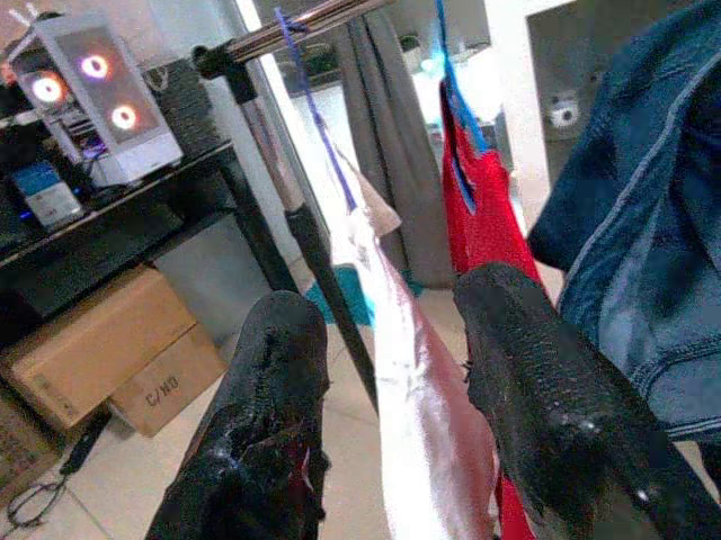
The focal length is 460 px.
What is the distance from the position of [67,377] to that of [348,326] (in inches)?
38.90

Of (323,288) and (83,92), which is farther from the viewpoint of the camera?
(83,92)

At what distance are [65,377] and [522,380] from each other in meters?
1.384

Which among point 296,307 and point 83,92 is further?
point 83,92

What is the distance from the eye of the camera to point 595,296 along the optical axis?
0.723 ft

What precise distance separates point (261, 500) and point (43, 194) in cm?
143.8

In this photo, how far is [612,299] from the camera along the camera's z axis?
0.738 ft

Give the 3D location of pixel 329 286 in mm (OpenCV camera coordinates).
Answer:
(-38, 24, 533)

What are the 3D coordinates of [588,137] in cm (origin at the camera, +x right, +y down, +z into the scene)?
(17.8, -10.1, 35.6)

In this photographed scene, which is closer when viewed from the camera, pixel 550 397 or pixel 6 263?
pixel 550 397

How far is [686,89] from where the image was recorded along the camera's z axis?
189 mm

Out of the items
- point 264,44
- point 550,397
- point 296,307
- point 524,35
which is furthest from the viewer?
point 524,35

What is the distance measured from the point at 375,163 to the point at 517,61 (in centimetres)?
57.5

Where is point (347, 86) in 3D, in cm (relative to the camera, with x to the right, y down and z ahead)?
(-3.8, -47.2, 119.4)

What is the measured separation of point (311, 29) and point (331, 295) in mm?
290

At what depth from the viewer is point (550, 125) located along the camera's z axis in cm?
79.9

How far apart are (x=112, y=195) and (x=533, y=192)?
1090mm

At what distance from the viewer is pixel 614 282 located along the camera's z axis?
8.73 inches

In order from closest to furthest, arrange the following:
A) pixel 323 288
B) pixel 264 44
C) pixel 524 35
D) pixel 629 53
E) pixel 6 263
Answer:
1. pixel 629 53
2. pixel 264 44
3. pixel 323 288
4. pixel 524 35
5. pixel 6 263

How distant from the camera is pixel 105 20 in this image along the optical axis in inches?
45.64

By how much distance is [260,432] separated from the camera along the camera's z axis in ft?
0.207

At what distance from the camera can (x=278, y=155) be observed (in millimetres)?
465

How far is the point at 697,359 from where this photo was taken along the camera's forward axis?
0.239 m
